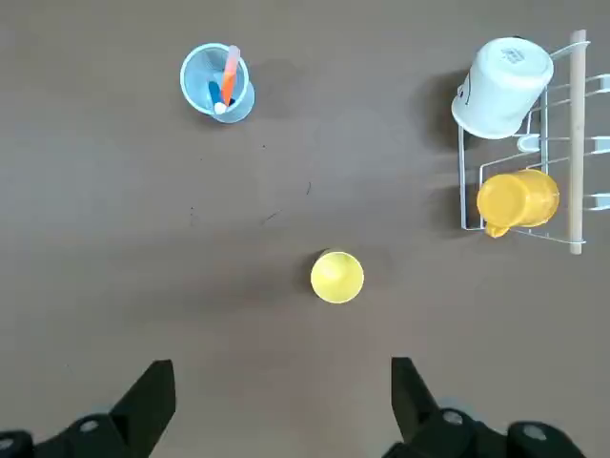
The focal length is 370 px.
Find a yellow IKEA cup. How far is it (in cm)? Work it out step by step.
Location: (337, 274)
Endpoints: (311, 276), (363, 276)
Size in pixels = 363 − 311 = 52 px
True size ≈ 7.7 cm
Depth = focal length × true size ÷ size in pixels = 370 × 7.7 ÷ 52 = 54.8 cm
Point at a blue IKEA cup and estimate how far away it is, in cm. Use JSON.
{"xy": [204, 62], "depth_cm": 50.6}
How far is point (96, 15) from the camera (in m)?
0.560
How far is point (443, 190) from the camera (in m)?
0.592
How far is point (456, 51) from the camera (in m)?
0.559
